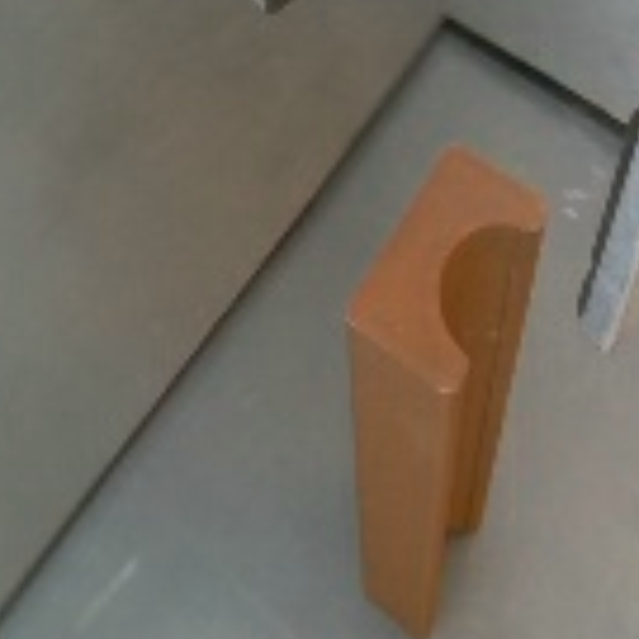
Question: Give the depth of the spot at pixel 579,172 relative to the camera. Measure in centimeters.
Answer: 36.9 cm

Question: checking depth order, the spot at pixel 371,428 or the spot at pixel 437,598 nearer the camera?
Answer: the spot at pixel 371,428

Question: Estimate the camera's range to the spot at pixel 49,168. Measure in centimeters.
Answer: 29.8 cm

